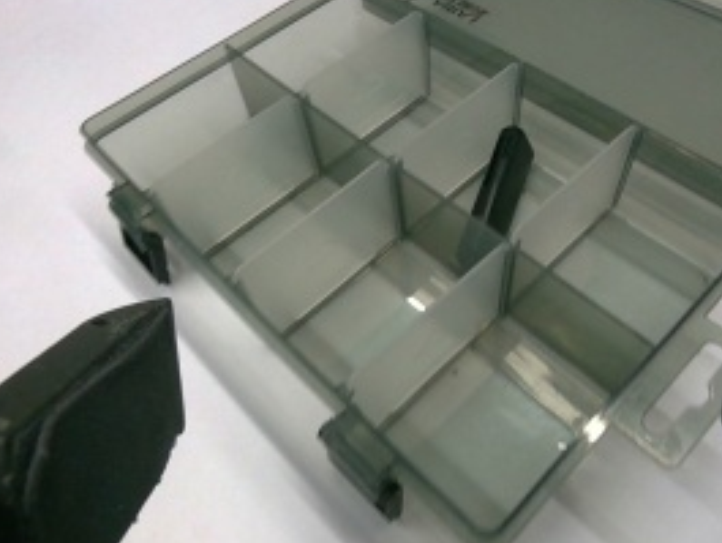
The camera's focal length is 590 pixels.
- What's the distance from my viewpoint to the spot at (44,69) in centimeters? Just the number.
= 31.5
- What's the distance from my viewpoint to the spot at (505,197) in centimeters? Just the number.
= 21.4
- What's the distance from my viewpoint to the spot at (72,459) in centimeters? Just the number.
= 6.5
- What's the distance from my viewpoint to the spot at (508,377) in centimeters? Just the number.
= 18.5
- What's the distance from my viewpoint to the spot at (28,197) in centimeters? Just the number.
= 26.2
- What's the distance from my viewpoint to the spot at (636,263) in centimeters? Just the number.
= 20.0
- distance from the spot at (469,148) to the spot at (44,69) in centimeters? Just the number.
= 23.1
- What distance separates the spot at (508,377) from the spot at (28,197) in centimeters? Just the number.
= 21.3
